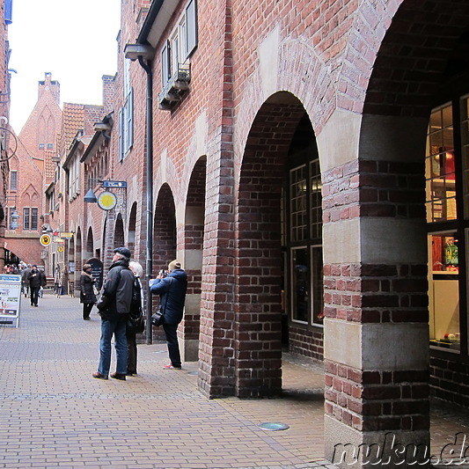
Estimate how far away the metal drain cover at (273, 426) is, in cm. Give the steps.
Endpoints: (258, 426), (289, 426)
Actual size ≈ 32.2 cm
Size in the image = 289 - 258 = 31 px
Focal length ≈ 650 px
Depth = focal length × actual size / size in the image = 650 × 32.2 / 31 = 675.2 cm
